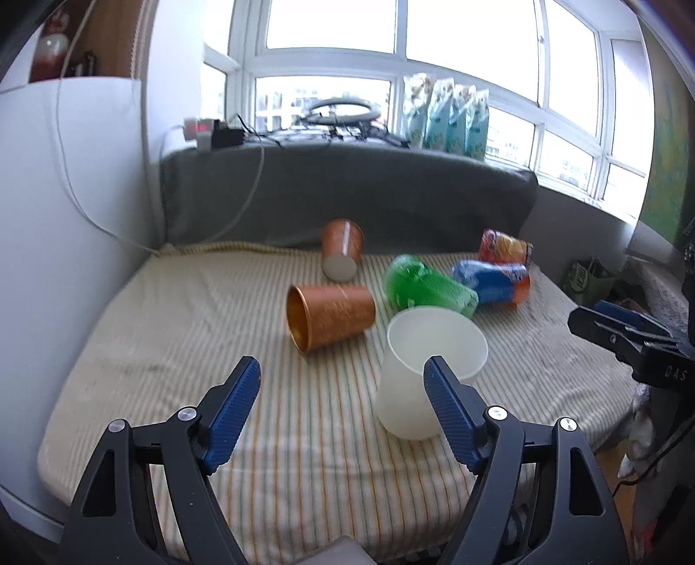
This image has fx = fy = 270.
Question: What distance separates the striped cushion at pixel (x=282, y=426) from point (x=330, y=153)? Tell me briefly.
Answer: About 0.438 meters.

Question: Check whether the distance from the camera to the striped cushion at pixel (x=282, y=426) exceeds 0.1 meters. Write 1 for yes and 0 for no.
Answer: 1

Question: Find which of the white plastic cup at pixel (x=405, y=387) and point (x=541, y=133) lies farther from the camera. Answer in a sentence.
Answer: I think point (x=541, y=133).

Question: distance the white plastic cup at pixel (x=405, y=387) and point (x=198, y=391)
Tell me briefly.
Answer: Looks like 0.200 meters.

